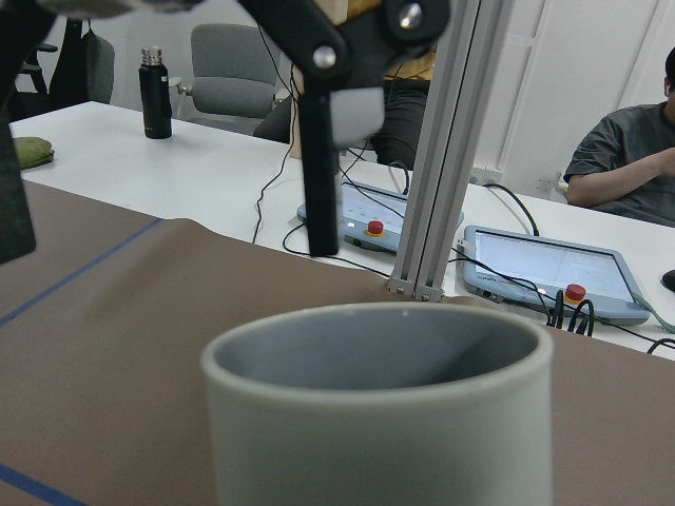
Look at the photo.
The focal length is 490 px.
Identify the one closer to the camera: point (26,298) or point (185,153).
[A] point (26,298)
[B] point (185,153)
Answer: A
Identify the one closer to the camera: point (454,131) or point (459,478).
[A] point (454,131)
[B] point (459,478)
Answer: B
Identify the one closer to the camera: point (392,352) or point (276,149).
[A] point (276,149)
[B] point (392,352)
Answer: B
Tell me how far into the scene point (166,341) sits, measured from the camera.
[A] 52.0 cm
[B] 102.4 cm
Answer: A
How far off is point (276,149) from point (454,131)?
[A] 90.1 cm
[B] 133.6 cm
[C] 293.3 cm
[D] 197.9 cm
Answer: A
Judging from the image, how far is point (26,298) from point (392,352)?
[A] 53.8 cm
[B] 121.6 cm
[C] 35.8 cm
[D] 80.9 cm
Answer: A
